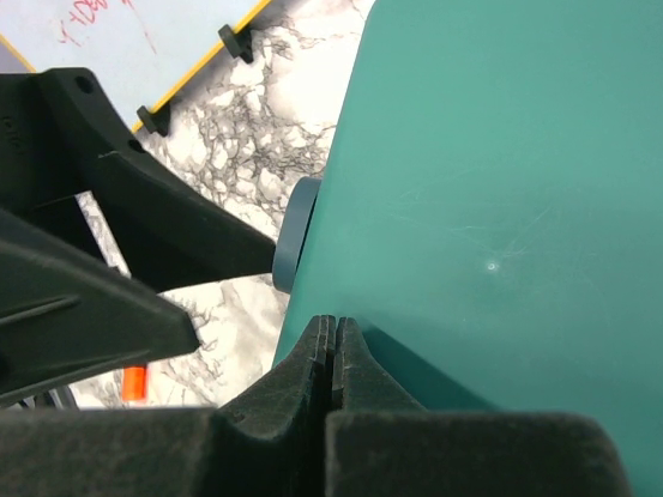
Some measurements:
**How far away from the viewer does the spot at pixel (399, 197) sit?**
15.1 cm.

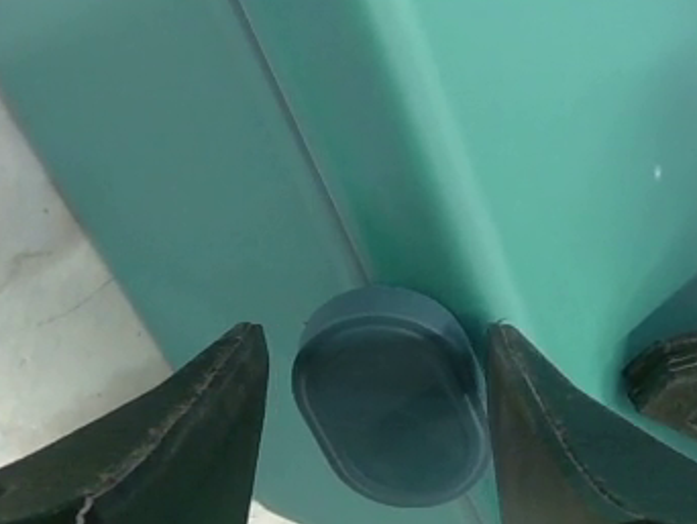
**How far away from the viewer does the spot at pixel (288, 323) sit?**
20.3 cm.

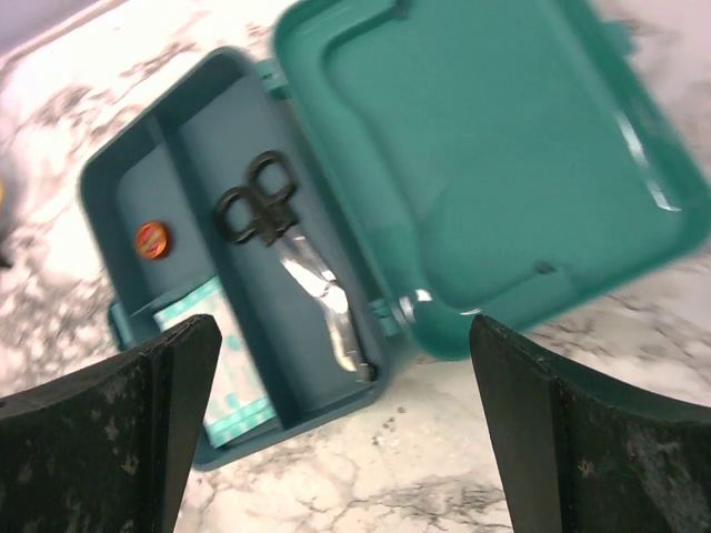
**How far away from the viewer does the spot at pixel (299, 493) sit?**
38.1 cm.

